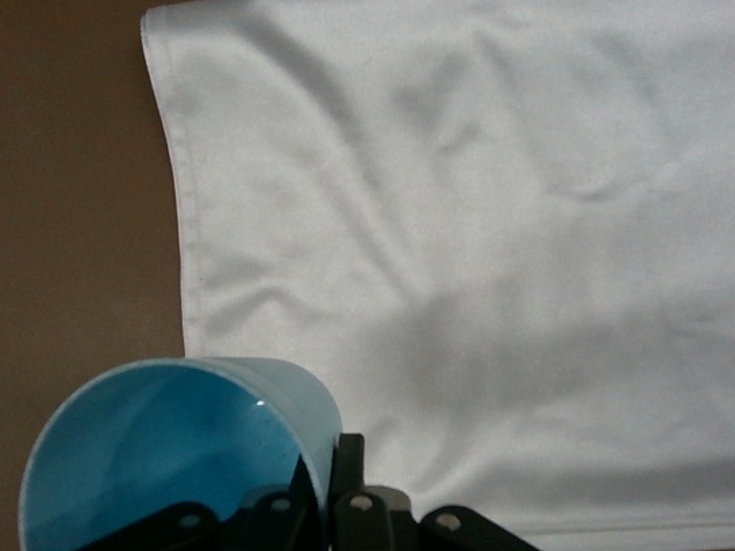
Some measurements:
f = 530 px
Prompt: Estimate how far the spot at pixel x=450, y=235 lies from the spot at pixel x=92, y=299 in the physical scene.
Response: 22.4 cm.

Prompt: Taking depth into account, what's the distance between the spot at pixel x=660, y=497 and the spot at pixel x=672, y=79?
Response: 24.5 cm.

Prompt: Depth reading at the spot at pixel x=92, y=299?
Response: 32.4 cm.

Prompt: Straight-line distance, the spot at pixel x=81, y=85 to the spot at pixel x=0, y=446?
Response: 23.2 cm.

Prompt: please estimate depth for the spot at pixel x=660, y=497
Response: 29.9 cm.

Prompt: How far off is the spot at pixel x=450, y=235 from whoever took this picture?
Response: 31.2 cm.

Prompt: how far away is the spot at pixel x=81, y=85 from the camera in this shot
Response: 32.7 cm.

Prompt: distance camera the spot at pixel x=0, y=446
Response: 32.4 cm.

